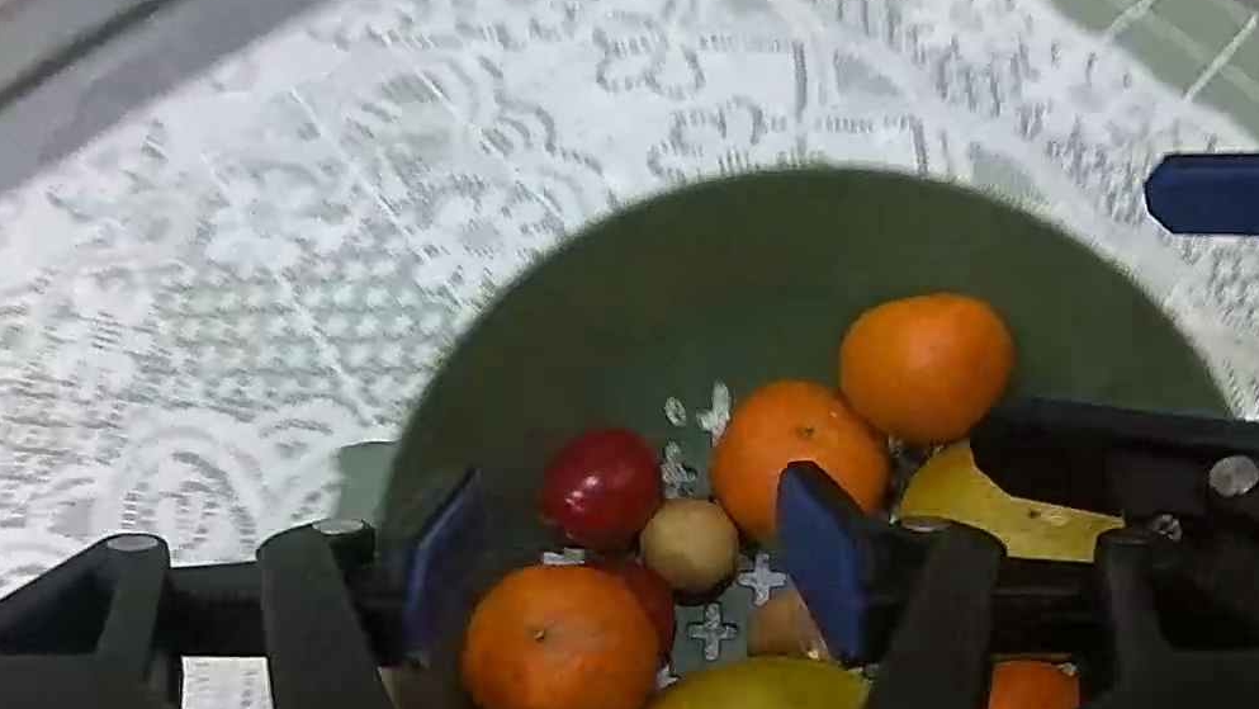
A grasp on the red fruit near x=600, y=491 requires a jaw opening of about one inch.
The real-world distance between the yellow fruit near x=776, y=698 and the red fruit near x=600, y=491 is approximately three inches.
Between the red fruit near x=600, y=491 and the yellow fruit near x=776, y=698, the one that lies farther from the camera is the red fruit.
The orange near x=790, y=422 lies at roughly nine inches from the camera.
